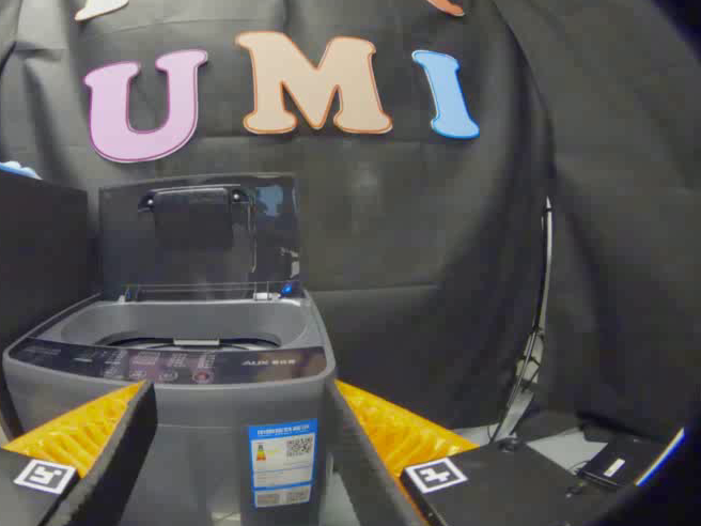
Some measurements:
Depth-wise, the point at 479,120 exceeds the grey washing machine at 188,420 by 568 millimetres.
The point at 190,118 appears at a camera distance of 587 millimetres.
The camera sees the point at 483,74 at a depth of 777 millimetres.
The distance between the lens and the point at 183,156 is 597 millimetres.
The distance between the camera and the point at 268,58 comes out to 611 millimetres.
